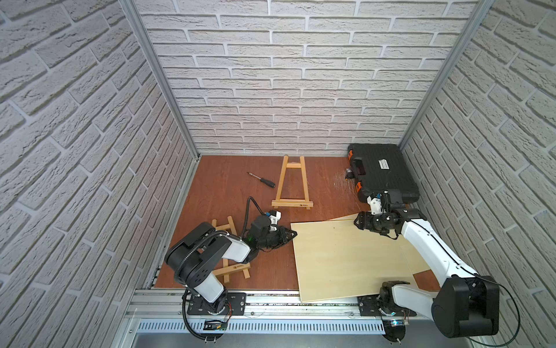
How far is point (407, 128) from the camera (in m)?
1.122
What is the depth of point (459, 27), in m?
0.772
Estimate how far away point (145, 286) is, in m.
0.837
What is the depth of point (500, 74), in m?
0.657
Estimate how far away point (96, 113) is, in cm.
59.8
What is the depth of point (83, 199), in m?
0.566
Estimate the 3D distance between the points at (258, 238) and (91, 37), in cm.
75.8
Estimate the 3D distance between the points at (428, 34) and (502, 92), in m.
0.337
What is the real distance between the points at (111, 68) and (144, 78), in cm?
16.8
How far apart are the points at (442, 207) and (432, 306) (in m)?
0.584
